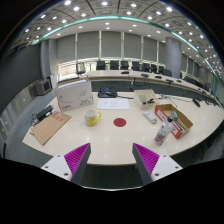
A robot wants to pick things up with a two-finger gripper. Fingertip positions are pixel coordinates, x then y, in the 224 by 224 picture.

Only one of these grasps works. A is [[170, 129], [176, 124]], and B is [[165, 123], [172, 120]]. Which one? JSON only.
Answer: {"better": "B", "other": "misses"}

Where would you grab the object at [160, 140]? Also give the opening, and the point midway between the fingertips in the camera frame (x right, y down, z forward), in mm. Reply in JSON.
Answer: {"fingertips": [[162, 119], [173, 126]], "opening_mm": 67, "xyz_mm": [272, 55, 361]}

